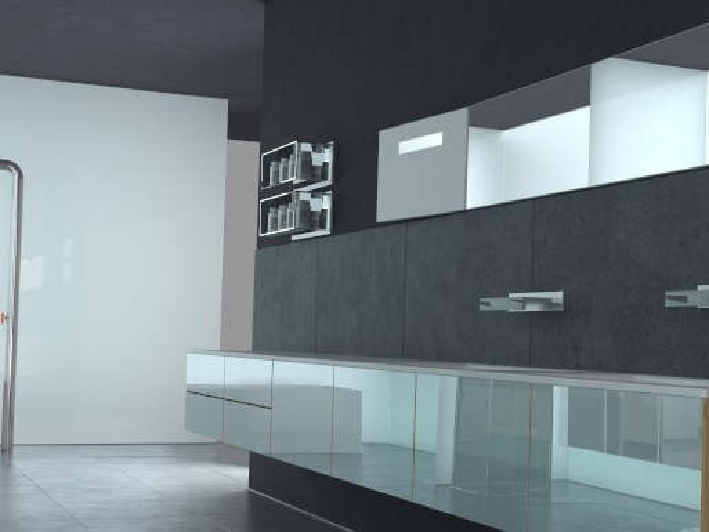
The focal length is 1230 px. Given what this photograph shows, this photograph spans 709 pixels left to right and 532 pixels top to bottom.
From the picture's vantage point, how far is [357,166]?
25.4ft

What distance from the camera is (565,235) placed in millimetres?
5379

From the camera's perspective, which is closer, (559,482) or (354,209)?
(559,482)

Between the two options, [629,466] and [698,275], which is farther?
[698,275]

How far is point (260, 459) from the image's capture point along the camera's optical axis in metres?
9.26

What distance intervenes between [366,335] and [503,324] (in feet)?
5.55

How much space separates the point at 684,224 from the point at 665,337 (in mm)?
443

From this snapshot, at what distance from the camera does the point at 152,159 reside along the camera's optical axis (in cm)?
1323

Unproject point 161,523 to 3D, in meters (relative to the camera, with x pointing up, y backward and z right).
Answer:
(-1.61, -7.69, -1.21)

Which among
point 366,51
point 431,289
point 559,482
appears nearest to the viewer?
point 559,482

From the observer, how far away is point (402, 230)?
7.00 meters

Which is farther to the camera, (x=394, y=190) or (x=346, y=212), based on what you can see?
(x=346, y=212)

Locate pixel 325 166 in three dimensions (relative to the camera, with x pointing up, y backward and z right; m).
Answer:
(0.66, -8.12, -0.19)

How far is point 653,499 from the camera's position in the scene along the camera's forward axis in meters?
3.51

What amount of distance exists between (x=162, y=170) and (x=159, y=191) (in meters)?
0.23

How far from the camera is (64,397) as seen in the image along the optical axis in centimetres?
1277

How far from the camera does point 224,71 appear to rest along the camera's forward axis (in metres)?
12.2

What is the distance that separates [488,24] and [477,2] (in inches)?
7.6

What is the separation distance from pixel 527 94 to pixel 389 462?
6.02ft

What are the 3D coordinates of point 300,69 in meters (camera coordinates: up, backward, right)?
(1.41, -8.85, -0.38)

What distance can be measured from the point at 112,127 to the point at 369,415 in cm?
833

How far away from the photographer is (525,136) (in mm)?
5717

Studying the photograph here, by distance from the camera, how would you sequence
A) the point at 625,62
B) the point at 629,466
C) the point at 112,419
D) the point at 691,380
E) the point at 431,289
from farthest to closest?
the point at 112,419 > the point at 431,289 > the point at 625,62 > the point at 691,380 > the point at 629,466
